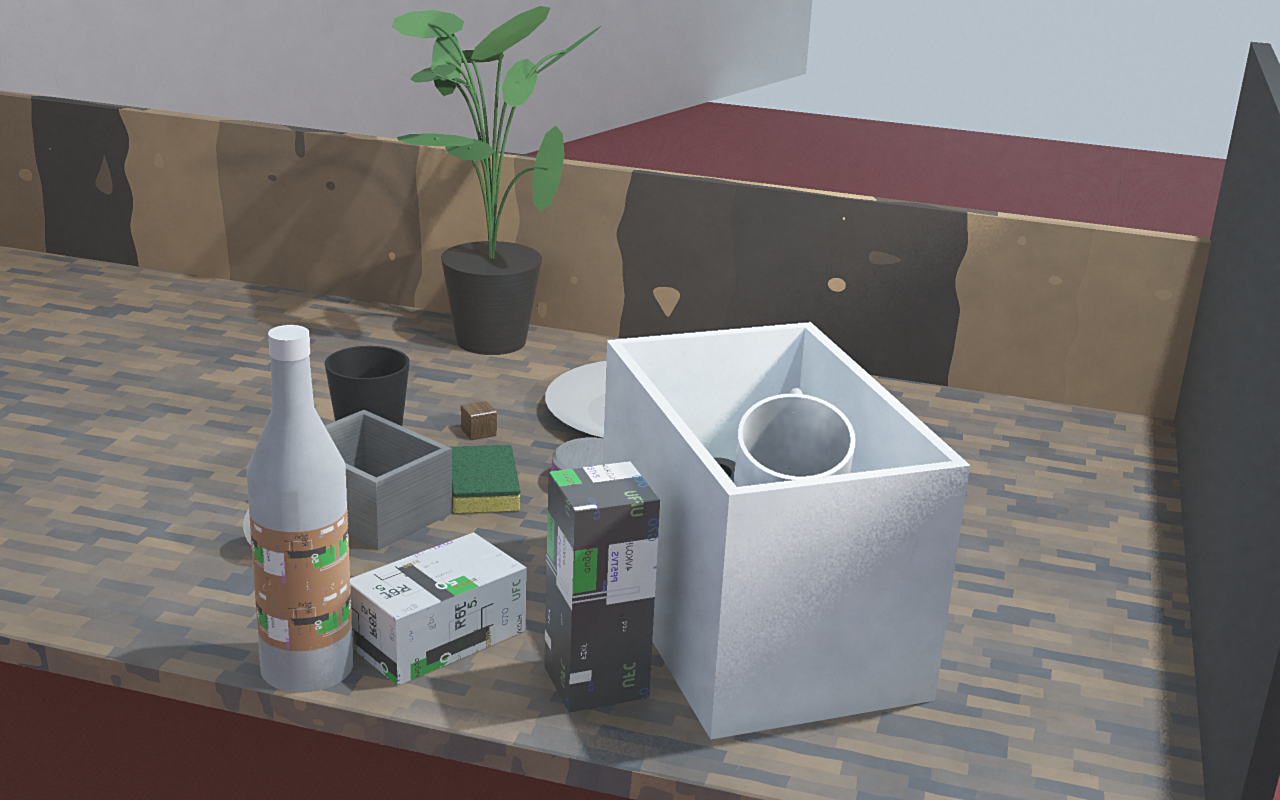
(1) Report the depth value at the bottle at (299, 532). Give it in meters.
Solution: approx. 1.20 m
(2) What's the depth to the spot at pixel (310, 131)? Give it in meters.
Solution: approx. 1.98 m
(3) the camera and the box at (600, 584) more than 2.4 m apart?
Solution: nope
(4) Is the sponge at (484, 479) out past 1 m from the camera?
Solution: yep
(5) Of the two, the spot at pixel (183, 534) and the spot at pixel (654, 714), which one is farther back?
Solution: the spot at pixel (183, 534)
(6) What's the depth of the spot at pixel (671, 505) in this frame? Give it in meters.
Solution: approx. 1.27 m
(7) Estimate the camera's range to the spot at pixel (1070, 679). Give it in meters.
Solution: approx. 1.33 m
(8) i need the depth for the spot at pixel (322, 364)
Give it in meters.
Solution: approx. 1.86 m
